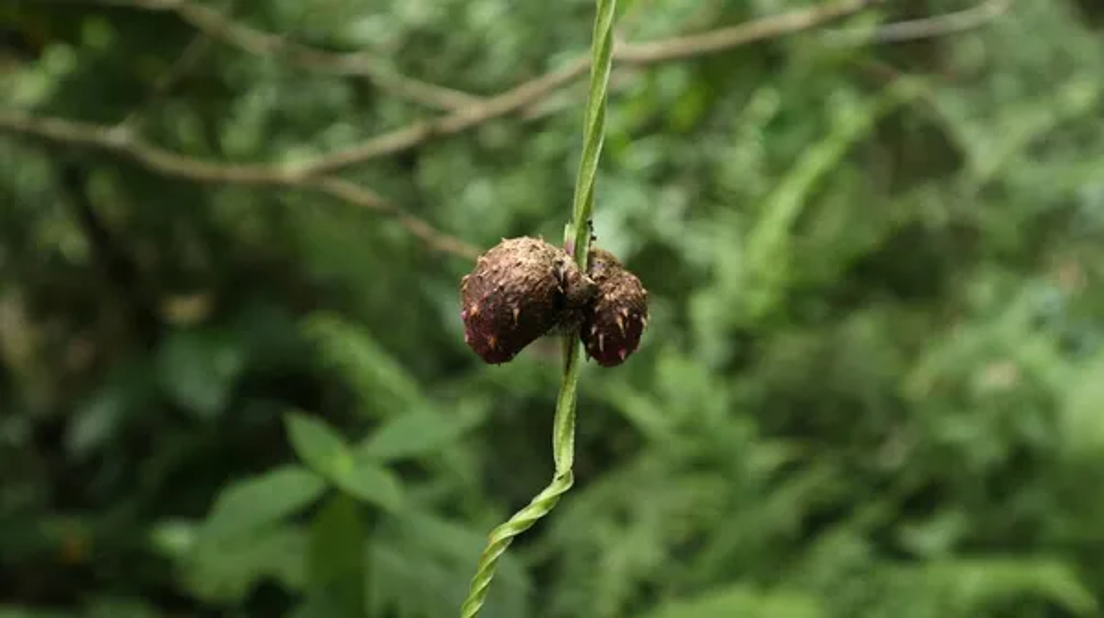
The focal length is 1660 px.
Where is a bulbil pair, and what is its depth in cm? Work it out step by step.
Location: (551, 302)
Edges: (460, 295), (646, 308)
Apparent size = sqrt((646 - 460)^2 + (308 - 295)^2) = 186 px
Real size ≈ 4.5 cm
Distance from the camera = focal length * real size / apparent size = 1660 * 4.5 / 186 = 40.2 cm
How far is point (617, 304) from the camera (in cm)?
40.3
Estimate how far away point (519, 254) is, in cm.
39.8
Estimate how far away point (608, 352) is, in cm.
40.3
